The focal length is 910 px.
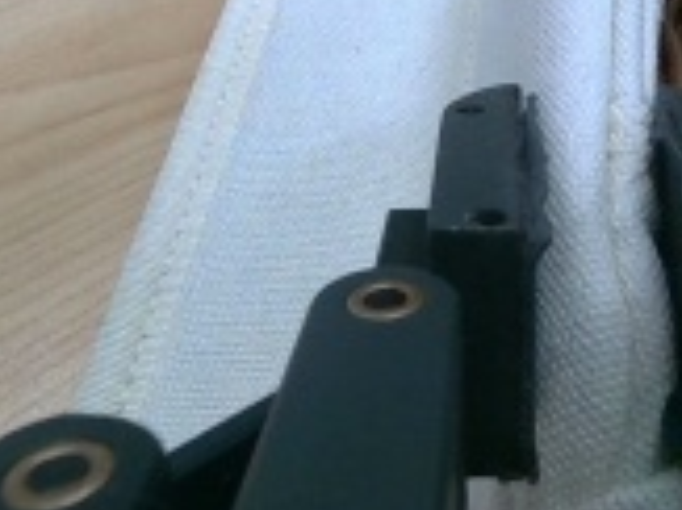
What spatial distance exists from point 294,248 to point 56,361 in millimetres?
45

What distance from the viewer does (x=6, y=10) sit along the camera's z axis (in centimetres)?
21.4

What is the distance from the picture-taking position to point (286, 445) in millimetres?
64

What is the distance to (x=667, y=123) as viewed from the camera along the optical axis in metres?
0.101

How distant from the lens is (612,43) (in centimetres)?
11.7

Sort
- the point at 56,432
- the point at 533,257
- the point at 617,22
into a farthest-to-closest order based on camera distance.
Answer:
the point at 617,22 → the point at 533,257 → the point at 56,432

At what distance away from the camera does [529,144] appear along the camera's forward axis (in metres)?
0.110

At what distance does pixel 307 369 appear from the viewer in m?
0.071

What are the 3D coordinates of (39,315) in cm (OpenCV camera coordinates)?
(-5.3, 1.0, 18.0)

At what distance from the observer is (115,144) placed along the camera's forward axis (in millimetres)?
199

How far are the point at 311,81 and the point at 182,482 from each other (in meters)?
0.136

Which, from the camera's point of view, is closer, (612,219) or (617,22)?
(612,219)

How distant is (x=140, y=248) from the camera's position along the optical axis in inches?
7.14

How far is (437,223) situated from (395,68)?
0.399 feet

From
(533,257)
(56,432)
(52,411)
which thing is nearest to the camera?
(56,432)

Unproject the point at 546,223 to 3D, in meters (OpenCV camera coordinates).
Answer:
(0.023, -0.003, 0.100)

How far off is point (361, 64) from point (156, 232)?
0.056 m

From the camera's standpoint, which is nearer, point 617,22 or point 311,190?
point 617,22

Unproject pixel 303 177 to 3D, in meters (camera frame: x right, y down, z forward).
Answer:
(-0.007, -0.016, 0.188)

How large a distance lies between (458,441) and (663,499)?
0.037 meters

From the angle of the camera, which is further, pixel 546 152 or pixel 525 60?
pixel 525 60

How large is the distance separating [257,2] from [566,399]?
0.472 ft

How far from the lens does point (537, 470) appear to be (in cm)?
9.0
